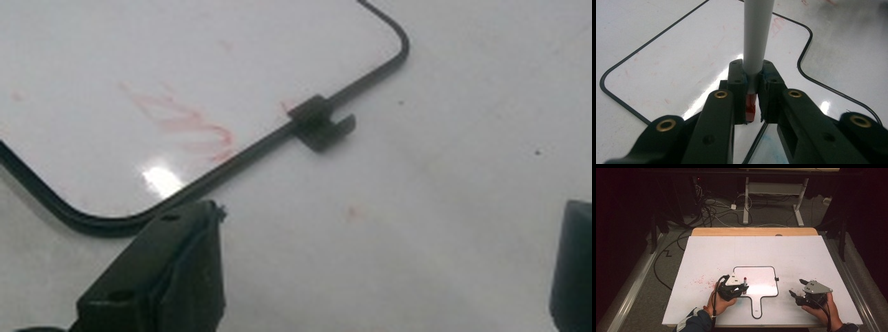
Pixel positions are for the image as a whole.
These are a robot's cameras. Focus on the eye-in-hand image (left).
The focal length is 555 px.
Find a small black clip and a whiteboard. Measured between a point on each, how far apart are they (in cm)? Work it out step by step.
Small black clip: at (321, 122), depth ≈ 19.4 cm
Whiteboard: at (125, 34), depth ≈ 19.5 cm
Difference in the image plane ≈ 7.6 cm
Depth difference = 19.5 − 19.4 = 0.1 cm
Distance = √(difference in the image plane² + depth difference²) = √(7.6² + 0.1²) = 7.6 cm
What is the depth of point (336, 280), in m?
0.165
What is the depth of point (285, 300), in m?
0.157
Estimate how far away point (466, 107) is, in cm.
22.9
